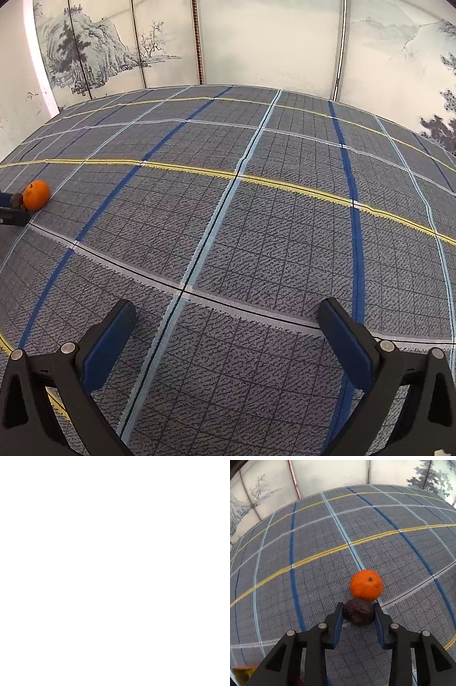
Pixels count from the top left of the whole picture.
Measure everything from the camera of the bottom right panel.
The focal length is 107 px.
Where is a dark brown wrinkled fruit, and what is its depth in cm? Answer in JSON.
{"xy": [358, 614], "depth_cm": 10.0}
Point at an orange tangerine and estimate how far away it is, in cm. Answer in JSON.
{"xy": [366, 587], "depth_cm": 11.0}
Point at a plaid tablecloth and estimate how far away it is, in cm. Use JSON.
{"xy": [322, 567], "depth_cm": 15.1}
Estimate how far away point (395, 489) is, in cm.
31.6
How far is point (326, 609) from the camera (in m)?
0.12
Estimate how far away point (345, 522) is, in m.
0.20
